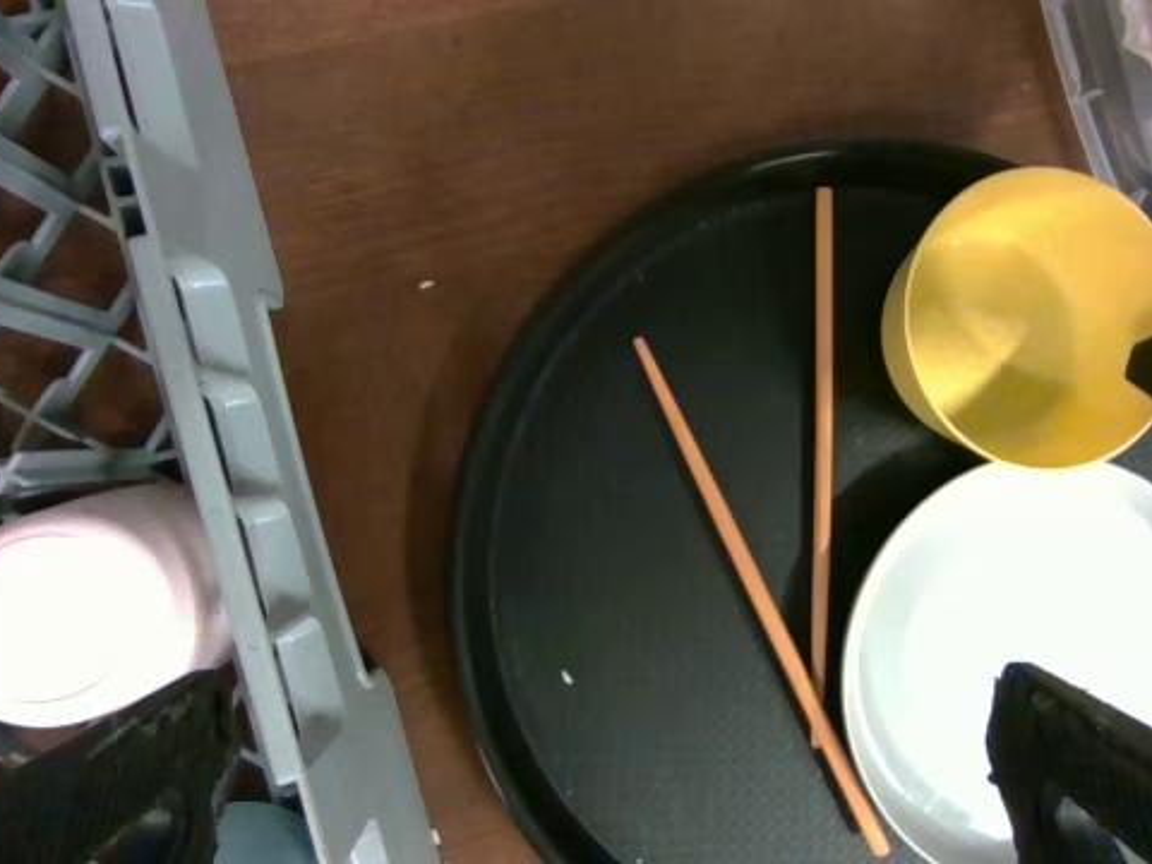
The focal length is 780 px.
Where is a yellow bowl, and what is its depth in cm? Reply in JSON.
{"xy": [1035, 286], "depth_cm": 34.9}
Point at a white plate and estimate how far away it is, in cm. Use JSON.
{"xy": [1052, 567], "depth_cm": 34.9}
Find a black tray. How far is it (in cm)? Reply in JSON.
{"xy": [630, 706], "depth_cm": 32.7}
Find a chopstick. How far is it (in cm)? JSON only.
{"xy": [853, 793], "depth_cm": 32.6}
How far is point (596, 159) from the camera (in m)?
0.335
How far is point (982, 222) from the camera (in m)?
0.334
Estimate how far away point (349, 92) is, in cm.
32.3
